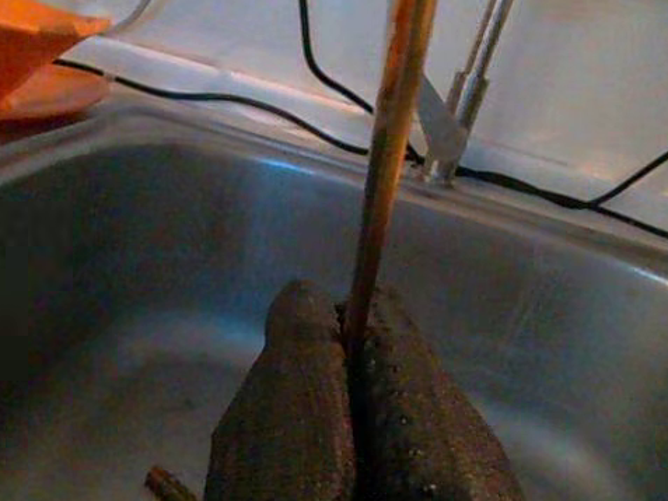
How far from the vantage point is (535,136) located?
50.4 centimetres

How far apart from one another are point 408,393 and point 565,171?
48.9cm

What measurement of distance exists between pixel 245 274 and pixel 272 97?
0.162m

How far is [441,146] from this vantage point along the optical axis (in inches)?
16.60

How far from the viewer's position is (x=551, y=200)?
19.79 inches

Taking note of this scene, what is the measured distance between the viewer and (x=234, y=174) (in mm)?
411

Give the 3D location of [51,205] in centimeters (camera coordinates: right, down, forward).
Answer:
(-15.2, -2.4, 29.1)

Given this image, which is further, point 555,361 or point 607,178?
point 607,178

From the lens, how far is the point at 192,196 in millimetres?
400

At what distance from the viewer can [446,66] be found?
0.471 meters

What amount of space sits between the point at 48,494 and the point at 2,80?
0.227 meters

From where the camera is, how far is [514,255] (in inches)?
16.98

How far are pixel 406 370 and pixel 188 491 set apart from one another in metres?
0.306

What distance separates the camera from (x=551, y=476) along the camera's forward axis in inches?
17.27

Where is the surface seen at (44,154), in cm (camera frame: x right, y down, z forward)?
(-15.6, -5.2, 29.2)

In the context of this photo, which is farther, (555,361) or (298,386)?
(555,361)

